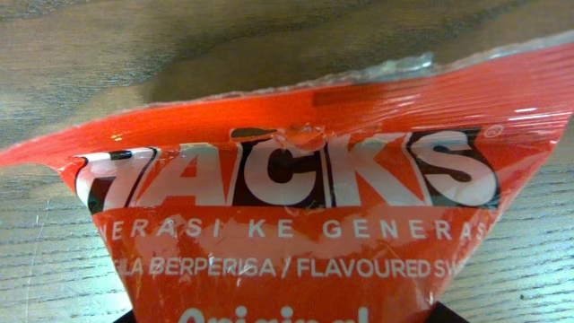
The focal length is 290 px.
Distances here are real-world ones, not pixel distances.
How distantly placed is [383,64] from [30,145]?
11.5 centimetres

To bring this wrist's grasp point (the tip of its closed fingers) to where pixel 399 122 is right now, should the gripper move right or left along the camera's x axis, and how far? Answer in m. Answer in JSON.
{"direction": "right", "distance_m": 0.035}

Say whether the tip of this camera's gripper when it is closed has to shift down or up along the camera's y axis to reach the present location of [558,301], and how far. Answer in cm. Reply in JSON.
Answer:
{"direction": "down", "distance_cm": 1.9}

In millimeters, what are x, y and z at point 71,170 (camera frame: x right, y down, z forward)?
(-66, 3, 89)

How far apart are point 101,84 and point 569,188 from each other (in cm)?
16.2

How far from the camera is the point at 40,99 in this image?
0.294 feet

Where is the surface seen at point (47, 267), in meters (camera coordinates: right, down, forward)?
(-0.082, 0.037, 0.100)

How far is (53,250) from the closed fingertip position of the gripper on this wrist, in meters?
0.079

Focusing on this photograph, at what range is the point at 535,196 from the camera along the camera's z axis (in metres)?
0.103

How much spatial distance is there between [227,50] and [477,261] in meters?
0.115

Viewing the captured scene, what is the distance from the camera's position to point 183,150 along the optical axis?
89 millimetres

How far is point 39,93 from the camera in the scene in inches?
3.51

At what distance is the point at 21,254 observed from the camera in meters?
0.099

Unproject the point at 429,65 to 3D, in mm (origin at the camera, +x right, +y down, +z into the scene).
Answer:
(46, -30, 92)

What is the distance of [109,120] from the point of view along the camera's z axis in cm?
9.0

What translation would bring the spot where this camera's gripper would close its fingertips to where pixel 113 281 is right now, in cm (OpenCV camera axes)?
(-6.0, 0.8, 0.7)

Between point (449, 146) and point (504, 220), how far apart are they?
43 mm

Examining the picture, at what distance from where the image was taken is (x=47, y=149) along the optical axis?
0.300ft

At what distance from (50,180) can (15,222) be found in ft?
0.064

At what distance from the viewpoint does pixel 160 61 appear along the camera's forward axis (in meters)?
0.089

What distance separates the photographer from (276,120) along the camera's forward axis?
0.287ft
